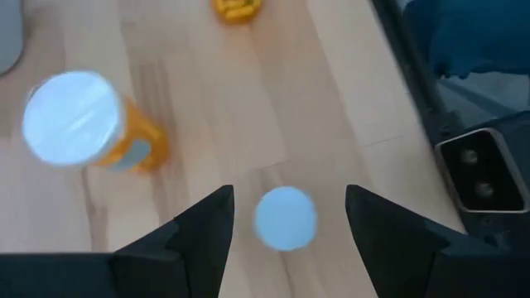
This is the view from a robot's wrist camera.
Hey, how wide's the slim bottle seen at (x=284, y=217)? Give it in cm. Tell me briefly.
Answer:
Close to 2.7 cm.
